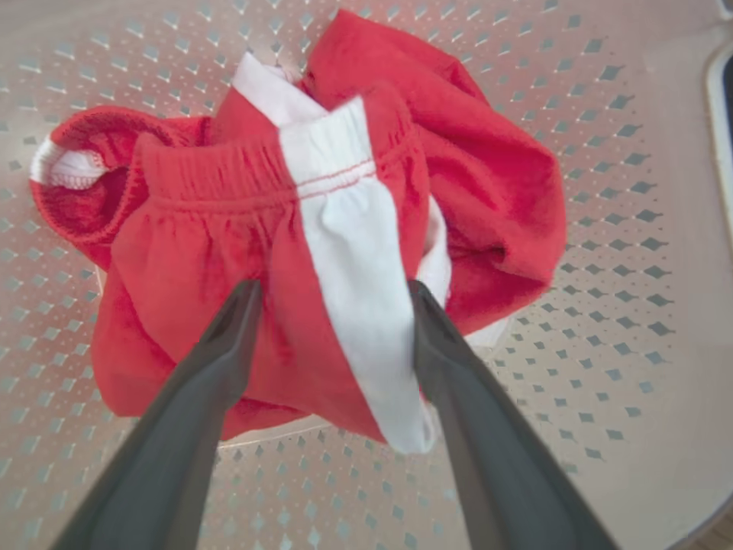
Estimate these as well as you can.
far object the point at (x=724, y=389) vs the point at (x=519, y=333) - The point at (x=519, y=333).
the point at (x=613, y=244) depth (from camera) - 18.1cm.
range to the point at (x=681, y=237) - 15.2cm.
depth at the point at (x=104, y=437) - 16.1cm.
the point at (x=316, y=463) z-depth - 20.6cm.
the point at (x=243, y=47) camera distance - 14.3cm.
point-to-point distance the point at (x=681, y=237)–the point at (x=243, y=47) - 19.2cm.
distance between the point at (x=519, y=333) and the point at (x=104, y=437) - 23.5cm.
